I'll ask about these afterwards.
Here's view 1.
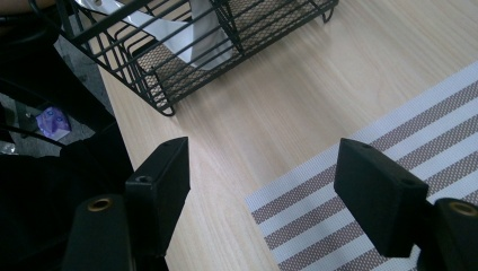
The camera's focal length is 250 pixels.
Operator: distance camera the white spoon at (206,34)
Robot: approx. 19.7 cm
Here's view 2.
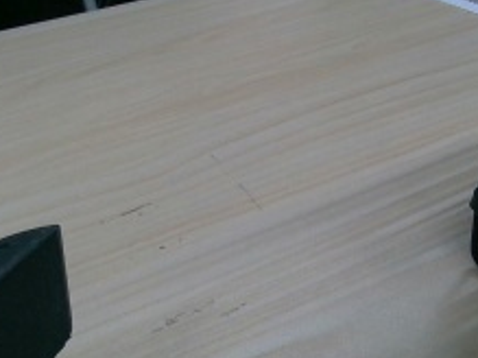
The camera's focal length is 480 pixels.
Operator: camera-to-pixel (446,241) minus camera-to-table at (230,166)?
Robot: approx. -4.5 cm
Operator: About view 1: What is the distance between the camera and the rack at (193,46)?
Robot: approx. 20.3 cm
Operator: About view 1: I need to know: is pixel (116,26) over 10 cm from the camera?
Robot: yes
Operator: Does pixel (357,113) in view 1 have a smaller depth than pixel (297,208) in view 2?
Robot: no
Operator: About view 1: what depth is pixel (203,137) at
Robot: approx. 24.6 cm
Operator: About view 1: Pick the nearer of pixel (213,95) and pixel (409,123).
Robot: pixel (409,123)
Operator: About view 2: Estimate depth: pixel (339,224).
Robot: approx. 17.8 cm
